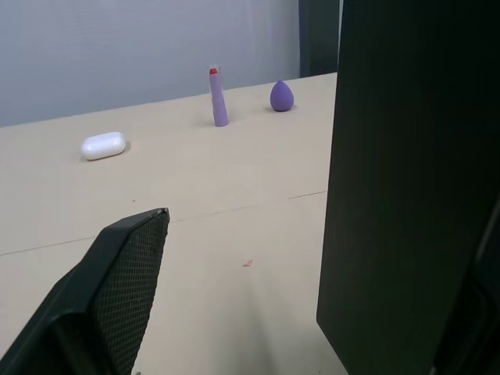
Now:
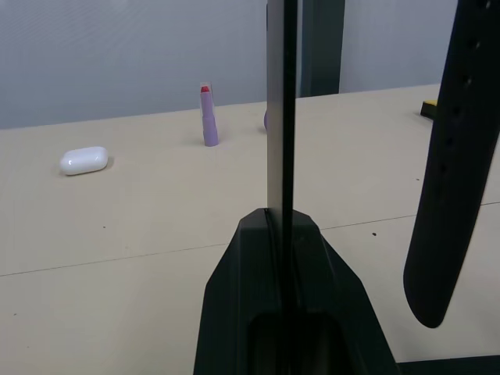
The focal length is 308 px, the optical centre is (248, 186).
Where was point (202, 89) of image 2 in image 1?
[211, 71]
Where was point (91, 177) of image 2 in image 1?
[112, 161]
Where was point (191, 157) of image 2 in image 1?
[204, 137]
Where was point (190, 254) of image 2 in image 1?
[216, 218]
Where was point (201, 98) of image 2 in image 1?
[210, 80]
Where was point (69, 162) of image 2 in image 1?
[90, 148]
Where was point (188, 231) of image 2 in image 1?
[212, 200]
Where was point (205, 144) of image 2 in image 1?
[216, 124]
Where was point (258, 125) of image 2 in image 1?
[265, 105]
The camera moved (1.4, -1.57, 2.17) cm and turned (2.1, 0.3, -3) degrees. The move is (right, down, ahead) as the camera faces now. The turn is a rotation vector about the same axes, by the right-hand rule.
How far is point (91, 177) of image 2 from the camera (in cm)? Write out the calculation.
In image 1: (112, 161)
Lens distortion: small
Without the rotation = (112, 161) rotated by (-2.1, -0.3, 3) degrees = (112, 165)
Parallax in x = 112 - 91 = 21 px
Pixels from centre = 112 - 248 = -136 px
Depth = (focal length * move right - pixels from centre * move ahead) / parallax = (308 * 1.4 - (-136) * 2.17) / 21 = (431.2 - (-295.12)) / 21 = 726.32 / 21 = 34.6 cm
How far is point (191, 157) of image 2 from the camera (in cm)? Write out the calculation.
In image 1: (204, 137)
Lens distortion: small
Without the rotation = (204, 137) rotated by (-2.1, -0.3, 3) degrees = (205, 146)
Parallax in x = 205 - 191 = 14 px
Pixels from centre = 205 - 248 = -43 px
Depth = (focal length * move right - pixels from centre * move ahead) / parallax = (308 * 1.4 - (-43) * 2.17) / 14 = (431.2 - (-93.31)) / 14 = 524.51 / 14 = 37.5 cm
